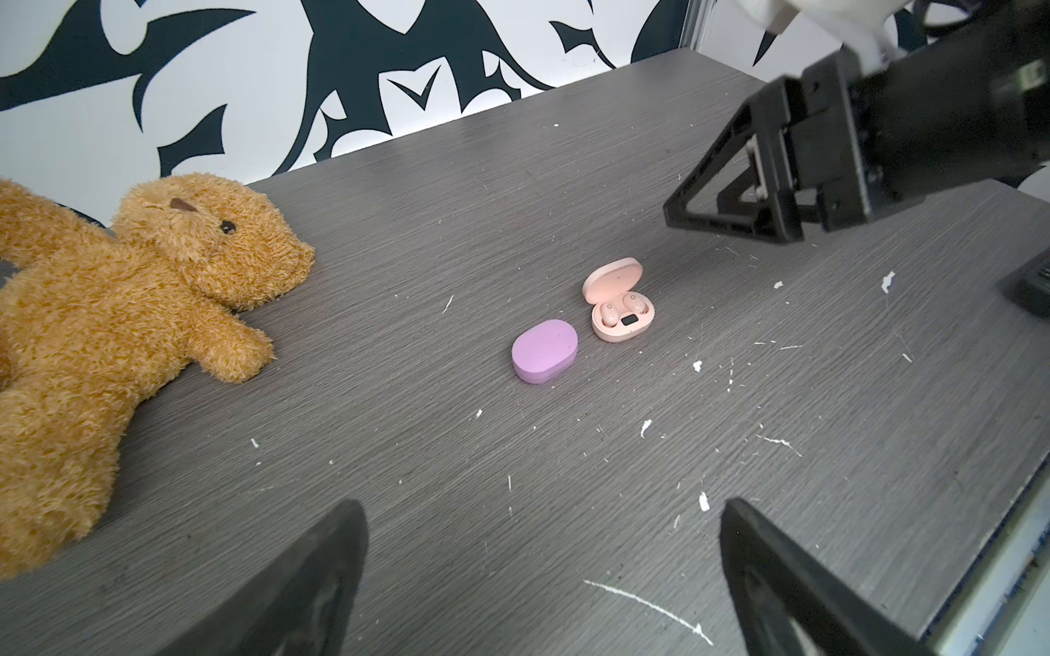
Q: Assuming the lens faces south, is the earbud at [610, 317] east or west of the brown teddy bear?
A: west
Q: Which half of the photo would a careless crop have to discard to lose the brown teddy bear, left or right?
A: left
